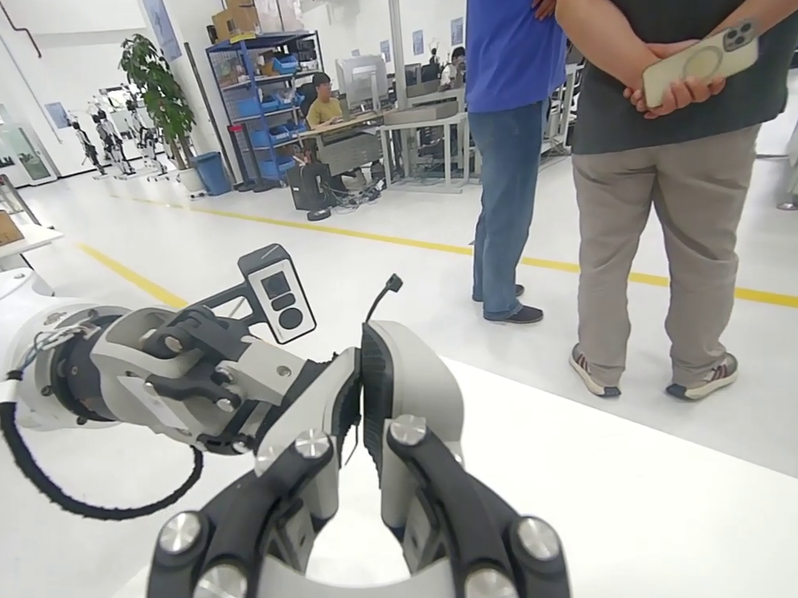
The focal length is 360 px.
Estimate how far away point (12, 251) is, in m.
1.904
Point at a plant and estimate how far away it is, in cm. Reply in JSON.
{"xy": [141, 62], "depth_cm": 430.9}
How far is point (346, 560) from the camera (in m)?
0.348
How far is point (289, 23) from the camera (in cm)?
424.6
